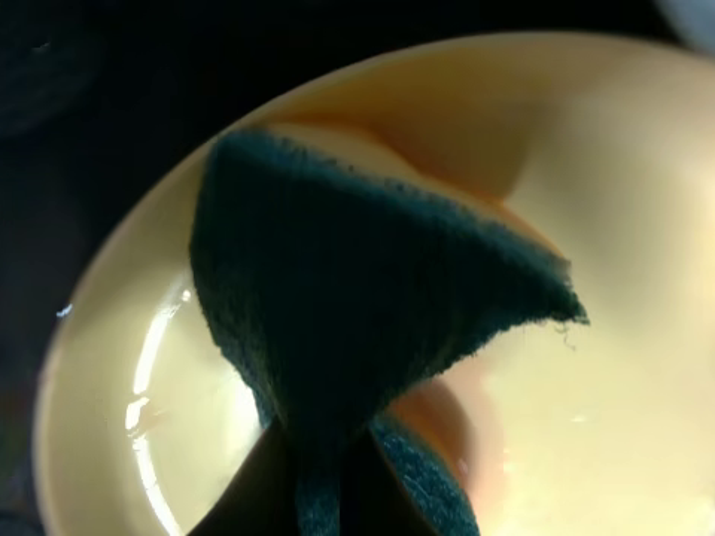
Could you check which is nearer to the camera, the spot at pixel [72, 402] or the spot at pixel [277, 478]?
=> The spot at pixel [277, 478].
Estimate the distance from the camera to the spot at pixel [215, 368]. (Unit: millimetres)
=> Around 108mm.
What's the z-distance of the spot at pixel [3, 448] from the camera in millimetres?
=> Around 113mm.
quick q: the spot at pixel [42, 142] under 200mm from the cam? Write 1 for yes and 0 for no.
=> 1
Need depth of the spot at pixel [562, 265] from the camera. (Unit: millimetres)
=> Around 109mm.
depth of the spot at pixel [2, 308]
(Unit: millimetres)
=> Around 102mm.
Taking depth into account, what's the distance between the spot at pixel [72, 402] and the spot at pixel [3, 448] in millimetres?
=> Around 26mm.
